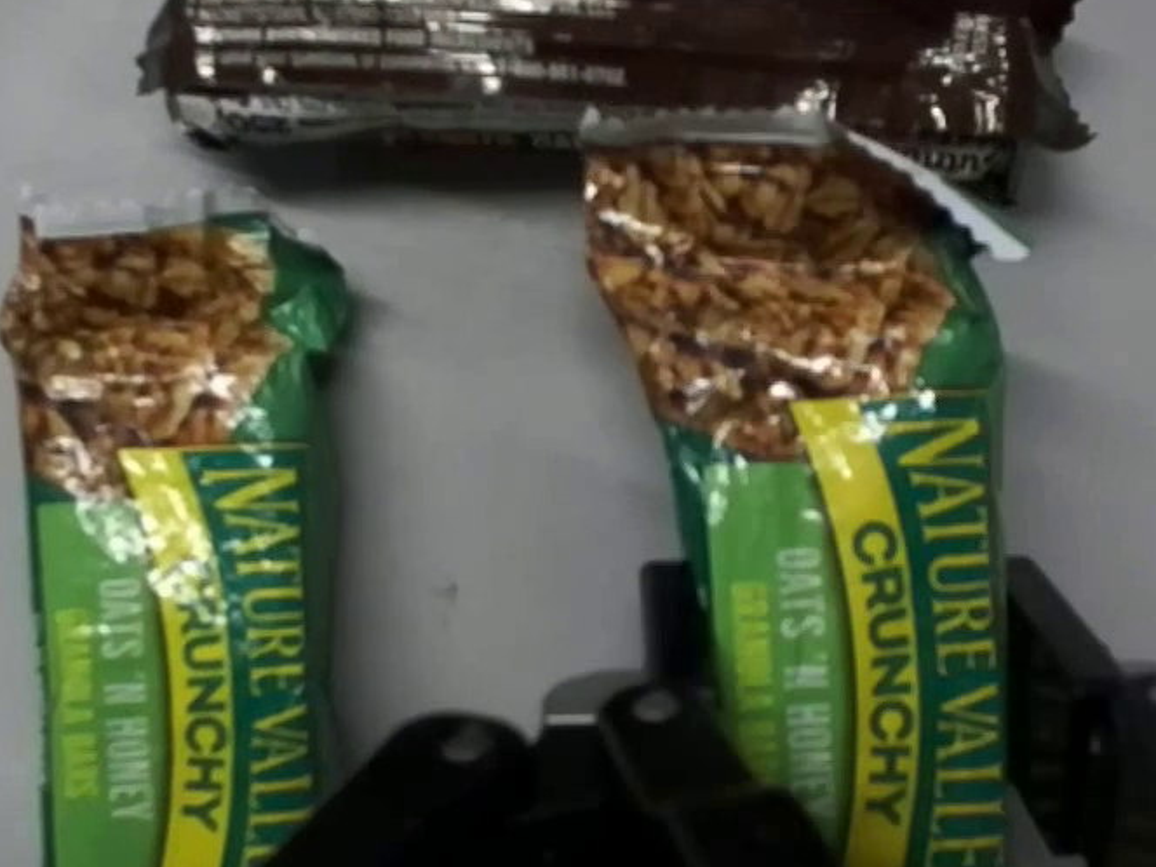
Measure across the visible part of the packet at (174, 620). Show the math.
True span ≈ 3.7 cm
Opposite edges: (37, 630), (326, 611)
Span in pixels = √((326 − 37)² + (630 − 611)²) = 290 px
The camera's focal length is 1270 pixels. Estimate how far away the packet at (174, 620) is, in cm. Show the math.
Distance = focal length × true span ÷ span in pixels = 1270 × 3.7 ÷ 290 = 16.2 cm
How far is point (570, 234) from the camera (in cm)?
19.3
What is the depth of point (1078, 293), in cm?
19.1
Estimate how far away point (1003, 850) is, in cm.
15.1
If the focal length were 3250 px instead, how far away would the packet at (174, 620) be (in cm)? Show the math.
Distance = focal length × true span ÷ span in pixels = 3250 × 3.7 ÷ 290 = 41.5 cm
